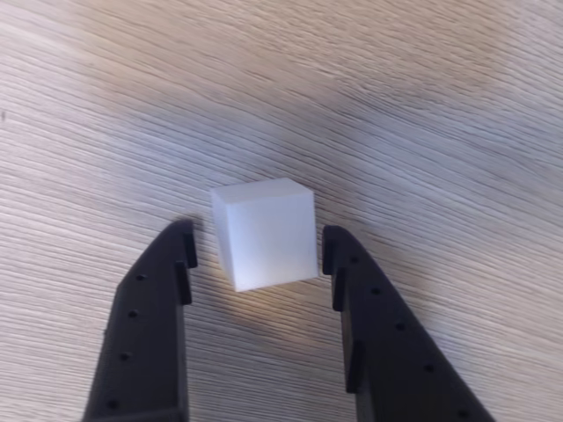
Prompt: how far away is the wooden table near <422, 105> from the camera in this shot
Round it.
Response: 5 inches

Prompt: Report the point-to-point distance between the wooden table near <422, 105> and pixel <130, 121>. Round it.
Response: 4 inches

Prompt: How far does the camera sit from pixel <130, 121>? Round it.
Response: 4 inches

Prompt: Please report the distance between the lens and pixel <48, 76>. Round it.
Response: 4 inches

